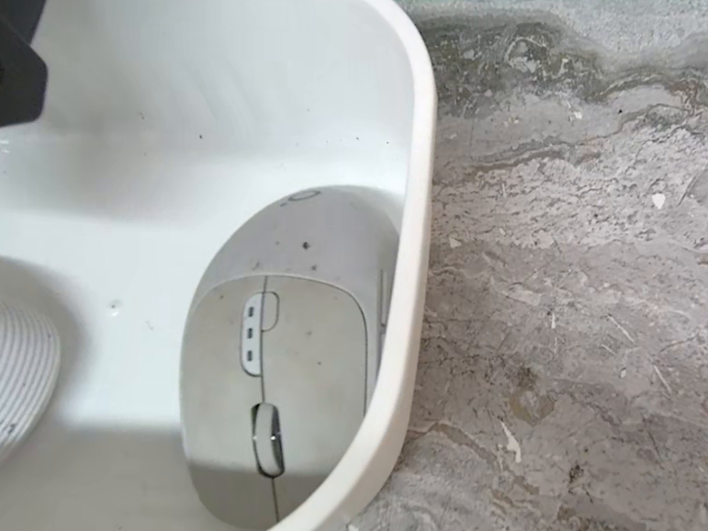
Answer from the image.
Please tell me the depth of the spot at pixel 596,490 as seen from the camera. Answer in a sentence.
That's 0.177 meters.
depth of the spot at pixel 607,125
Tell me briefly.
Roughly 0.228 meters.
Is the spot at pixel 148,516 more distant from the camera than 0.1 meters?
yep
depth of the spot at pixel 244,118
Tell me briefly.
Depth: 0.261 meters.
